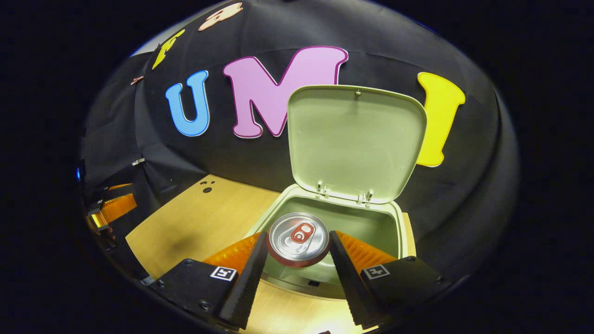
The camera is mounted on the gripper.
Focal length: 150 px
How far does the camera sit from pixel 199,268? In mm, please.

Roughly 56 millimetres

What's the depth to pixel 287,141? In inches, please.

Roughly 16 inches

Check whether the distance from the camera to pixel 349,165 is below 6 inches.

No

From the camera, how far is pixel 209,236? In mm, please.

Roughly 428 millimetres

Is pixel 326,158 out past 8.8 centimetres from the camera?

Yes

